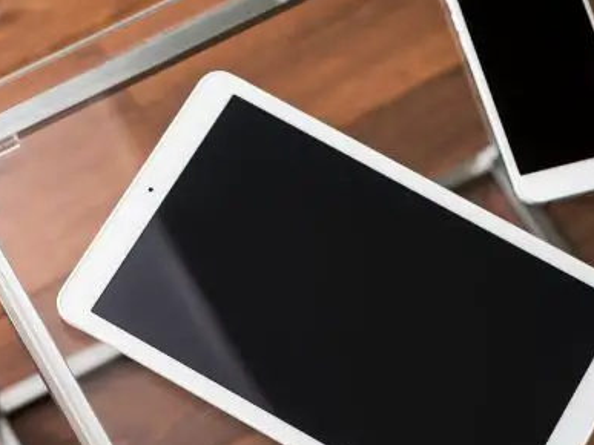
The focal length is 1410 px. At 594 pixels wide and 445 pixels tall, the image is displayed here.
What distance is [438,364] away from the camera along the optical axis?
0.84 metres

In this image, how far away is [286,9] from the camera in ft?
3.00

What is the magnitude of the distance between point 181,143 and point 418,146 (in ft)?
0.50

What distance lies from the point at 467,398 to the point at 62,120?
0.98 ft

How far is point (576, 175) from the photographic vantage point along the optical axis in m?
0.91

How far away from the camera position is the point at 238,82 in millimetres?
894

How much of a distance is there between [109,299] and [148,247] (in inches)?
1.6

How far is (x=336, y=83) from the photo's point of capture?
882 mm

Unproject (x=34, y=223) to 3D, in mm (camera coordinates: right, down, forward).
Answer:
(-156, 0, 831)

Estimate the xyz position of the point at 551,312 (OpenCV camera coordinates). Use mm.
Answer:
(153, 55, 869)

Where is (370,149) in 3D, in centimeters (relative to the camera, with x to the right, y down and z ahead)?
(5, -5, 89)

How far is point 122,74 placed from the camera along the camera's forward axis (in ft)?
2.87

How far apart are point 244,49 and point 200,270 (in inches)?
6.0

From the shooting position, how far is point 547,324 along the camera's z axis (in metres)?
0.87

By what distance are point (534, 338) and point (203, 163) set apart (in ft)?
0.74

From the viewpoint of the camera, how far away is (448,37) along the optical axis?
954 mm

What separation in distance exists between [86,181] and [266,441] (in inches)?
7.5

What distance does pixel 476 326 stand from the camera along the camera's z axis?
0.86 metres

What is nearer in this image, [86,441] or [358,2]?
[86,441]
